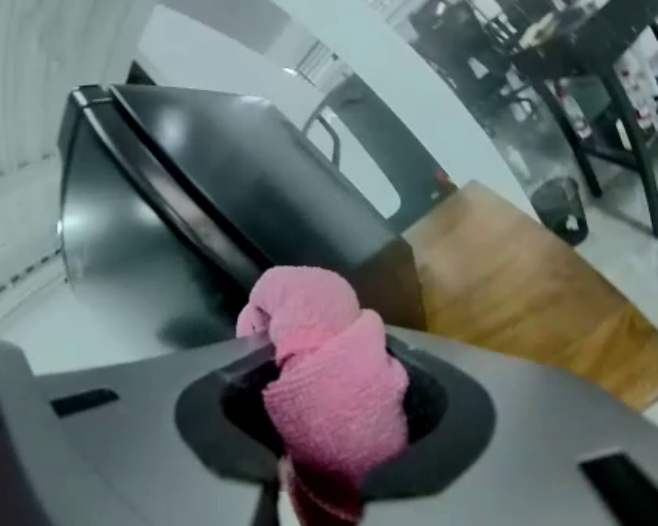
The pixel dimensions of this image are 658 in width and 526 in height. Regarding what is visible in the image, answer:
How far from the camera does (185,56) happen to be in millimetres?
1275

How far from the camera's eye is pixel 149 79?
4.232 feet

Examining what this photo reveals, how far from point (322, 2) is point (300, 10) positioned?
0.093 meters

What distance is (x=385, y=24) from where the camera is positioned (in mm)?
553

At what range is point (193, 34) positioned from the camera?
1.530 metres

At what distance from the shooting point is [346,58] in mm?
665

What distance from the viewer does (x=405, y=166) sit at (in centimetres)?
125.6

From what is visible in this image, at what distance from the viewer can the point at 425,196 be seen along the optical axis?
132.4 centimetres

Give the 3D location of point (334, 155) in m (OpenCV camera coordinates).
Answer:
(0.033, -0.678, 1.384)

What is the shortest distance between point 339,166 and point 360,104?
0.420 meters

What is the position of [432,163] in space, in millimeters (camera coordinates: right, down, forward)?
(596, -551, 1187)

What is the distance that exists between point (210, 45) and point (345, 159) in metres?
2.133

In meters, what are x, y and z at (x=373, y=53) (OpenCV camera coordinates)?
(0.162, -0.754, 0.633)

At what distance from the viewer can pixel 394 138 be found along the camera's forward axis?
3.866ft

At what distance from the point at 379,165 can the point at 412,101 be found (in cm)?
60.0

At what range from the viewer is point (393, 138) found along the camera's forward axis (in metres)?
1.182
